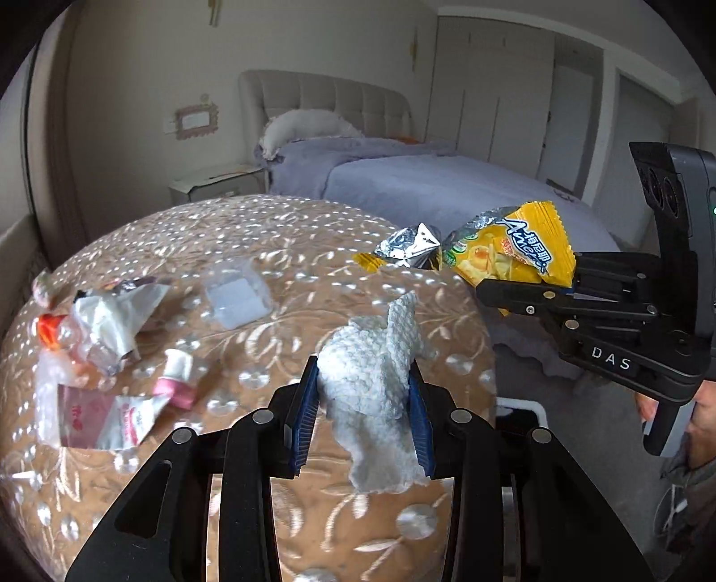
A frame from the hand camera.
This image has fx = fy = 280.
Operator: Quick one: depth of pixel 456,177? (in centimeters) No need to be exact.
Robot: 115 centimeters.
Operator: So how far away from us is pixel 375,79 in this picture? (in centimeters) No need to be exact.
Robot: 195 centimeters.
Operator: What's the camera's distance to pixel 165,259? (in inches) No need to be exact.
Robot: 13 inches.
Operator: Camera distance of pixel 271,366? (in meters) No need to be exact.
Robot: 0.22 meters.
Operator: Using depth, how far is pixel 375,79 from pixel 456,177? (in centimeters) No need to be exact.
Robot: 168 centimeters.
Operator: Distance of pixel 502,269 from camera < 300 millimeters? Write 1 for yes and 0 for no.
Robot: 1
